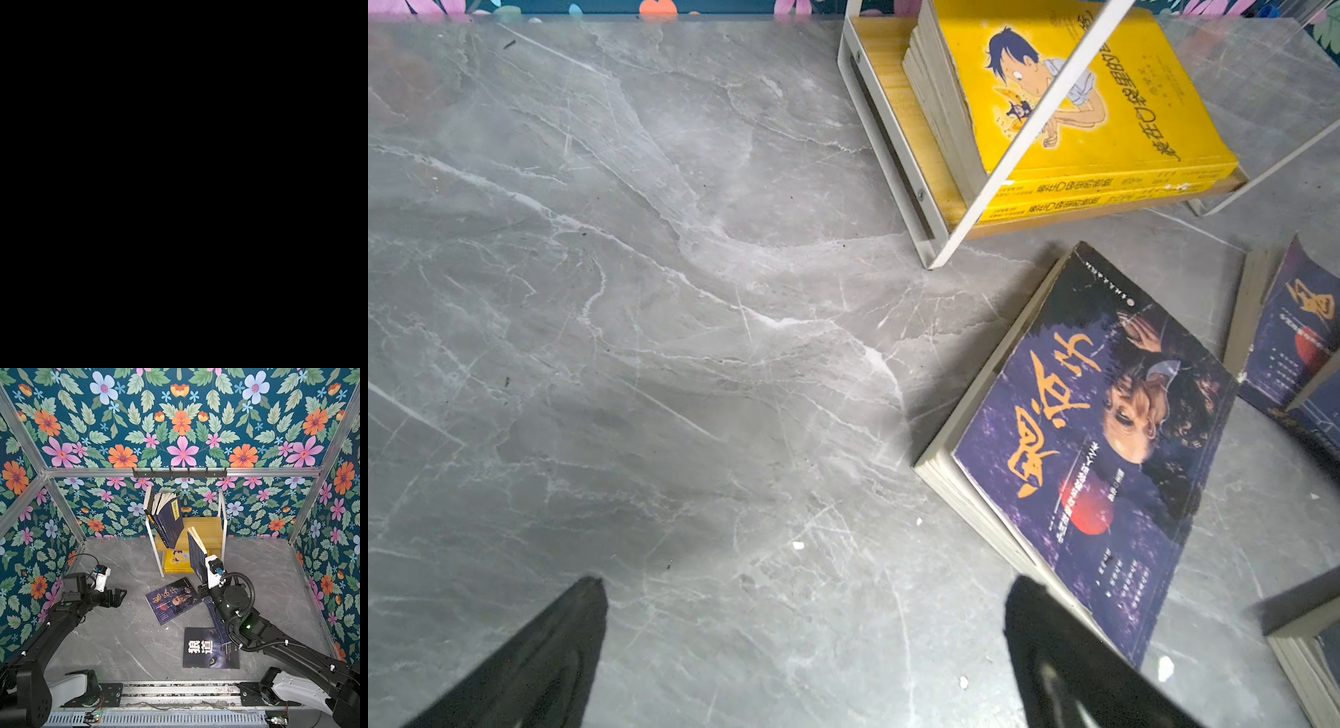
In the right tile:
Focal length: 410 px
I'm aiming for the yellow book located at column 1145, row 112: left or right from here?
From the hand's current position, the yellow book located at column 1145, row 112 is to the right.
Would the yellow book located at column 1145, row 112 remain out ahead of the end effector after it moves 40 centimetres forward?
no
